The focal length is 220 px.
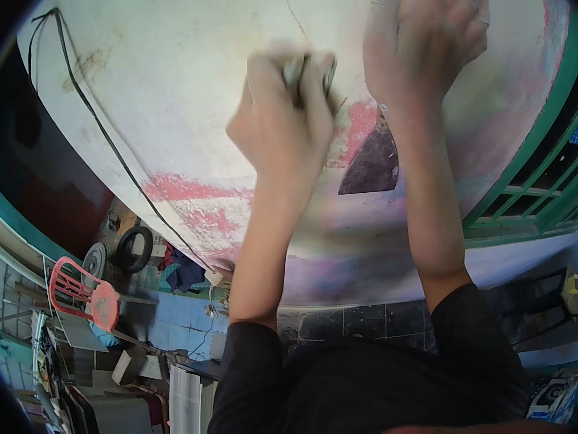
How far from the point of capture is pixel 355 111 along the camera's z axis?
208mm

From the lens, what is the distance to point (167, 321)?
1474mm

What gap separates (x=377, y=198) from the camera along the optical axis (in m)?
0.340

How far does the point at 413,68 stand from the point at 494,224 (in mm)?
672

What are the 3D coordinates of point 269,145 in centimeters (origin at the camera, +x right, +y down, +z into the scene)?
(-1.5, -5.4, 16.1)

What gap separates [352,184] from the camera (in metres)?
0.290

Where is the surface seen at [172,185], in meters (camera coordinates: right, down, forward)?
(-0.195, -0.052, 0.332)

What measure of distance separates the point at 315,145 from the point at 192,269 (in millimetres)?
1222

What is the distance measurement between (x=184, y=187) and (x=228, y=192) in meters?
0.078

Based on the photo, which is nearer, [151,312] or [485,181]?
[485,181]

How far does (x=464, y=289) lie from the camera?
0.749 feet

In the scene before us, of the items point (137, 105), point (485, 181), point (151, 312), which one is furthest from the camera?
point (151, 312)

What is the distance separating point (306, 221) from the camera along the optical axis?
0.410 m

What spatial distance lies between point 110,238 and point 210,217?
8.102 ft

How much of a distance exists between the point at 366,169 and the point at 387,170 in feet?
0.103

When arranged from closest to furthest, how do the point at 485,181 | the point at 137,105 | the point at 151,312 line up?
the point at 137,105 → the point at 485,181 → the point at 151,312

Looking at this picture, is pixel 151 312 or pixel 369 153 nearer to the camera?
pixel 369 153

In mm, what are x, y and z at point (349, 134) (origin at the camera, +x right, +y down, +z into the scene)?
(69, -96, 237)

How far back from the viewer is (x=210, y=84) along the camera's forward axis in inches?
6.93

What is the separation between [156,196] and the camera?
0.361 meters

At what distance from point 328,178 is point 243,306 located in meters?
0.219

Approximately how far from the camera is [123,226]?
6.716 ft
